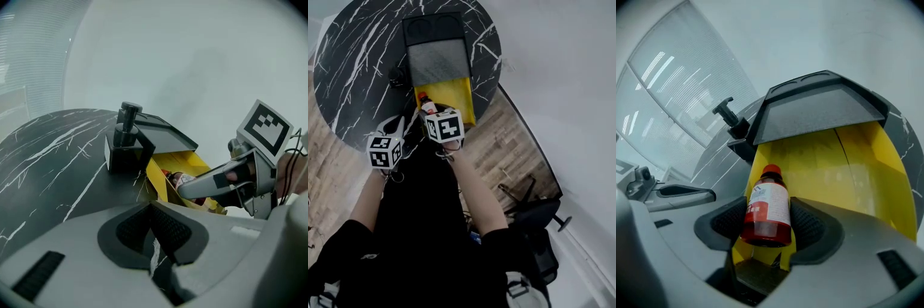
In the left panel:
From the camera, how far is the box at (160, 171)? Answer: about 176 millimeters
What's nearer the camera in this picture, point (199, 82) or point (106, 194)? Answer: point (106, 194)
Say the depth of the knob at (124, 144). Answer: about 166 millimeters
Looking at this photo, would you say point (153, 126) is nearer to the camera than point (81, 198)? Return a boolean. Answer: false
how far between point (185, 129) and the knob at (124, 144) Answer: about 532 millimeters
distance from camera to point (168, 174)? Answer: about 182 millimeters
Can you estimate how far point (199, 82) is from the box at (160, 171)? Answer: about 617 millimeters
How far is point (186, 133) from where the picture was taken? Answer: about 603 millimeters
